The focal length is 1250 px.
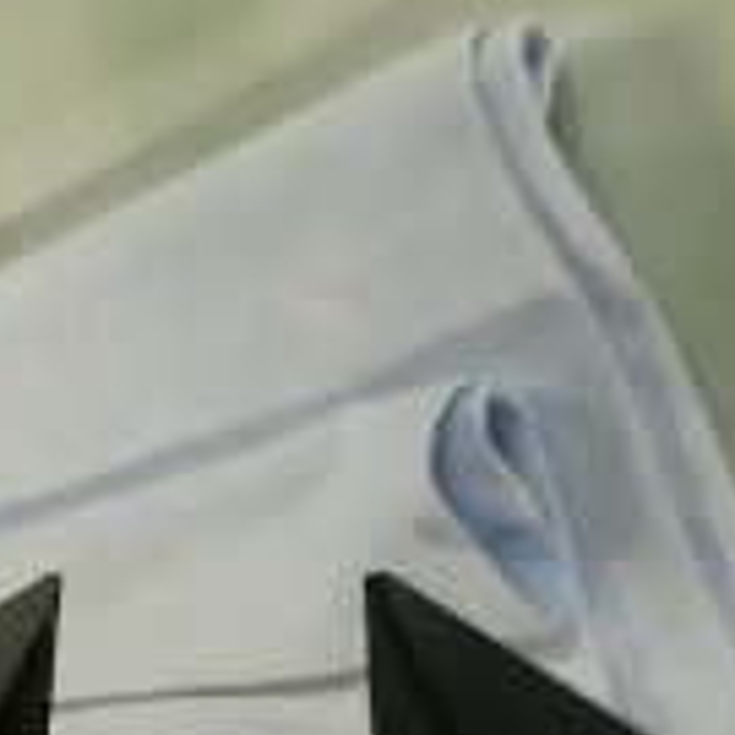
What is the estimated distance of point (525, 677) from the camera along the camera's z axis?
6.15 inches

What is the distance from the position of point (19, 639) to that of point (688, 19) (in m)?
0.120

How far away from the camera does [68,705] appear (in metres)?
0.269

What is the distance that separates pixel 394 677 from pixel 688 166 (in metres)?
0.081

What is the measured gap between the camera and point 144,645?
25.2 centimetres

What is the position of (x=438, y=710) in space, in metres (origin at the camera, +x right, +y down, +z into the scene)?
(0.009, 0.043, 0.159)

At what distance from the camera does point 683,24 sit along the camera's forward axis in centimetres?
17.1

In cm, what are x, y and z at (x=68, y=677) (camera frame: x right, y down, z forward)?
(-6.5, 6.8, 26.7)

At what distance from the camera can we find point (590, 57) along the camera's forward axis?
179mm

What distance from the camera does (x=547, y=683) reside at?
0.509ft

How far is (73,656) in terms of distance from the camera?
26.4 cm

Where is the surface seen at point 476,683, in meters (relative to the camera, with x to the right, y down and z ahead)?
(0.013, 0.038, 0.155)

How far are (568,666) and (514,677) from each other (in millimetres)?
48

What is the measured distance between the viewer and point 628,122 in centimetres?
17.8

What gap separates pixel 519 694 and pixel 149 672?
12.2cm

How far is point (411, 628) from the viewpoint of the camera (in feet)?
0.567
